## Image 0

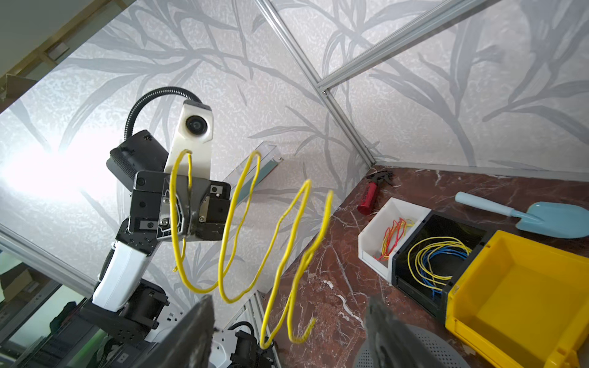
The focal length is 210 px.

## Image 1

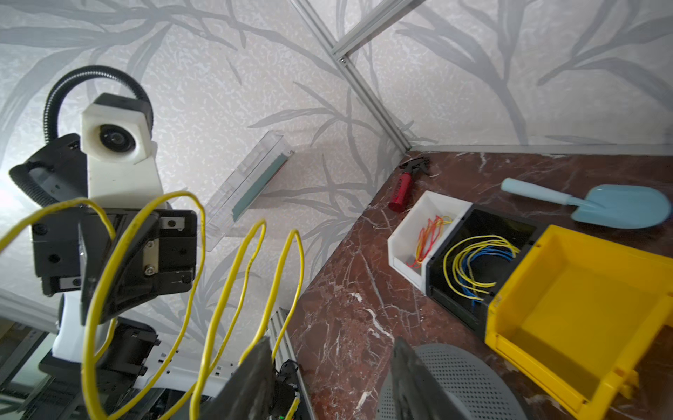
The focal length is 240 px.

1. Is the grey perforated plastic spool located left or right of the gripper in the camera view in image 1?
right
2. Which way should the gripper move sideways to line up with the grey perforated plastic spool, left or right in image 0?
right
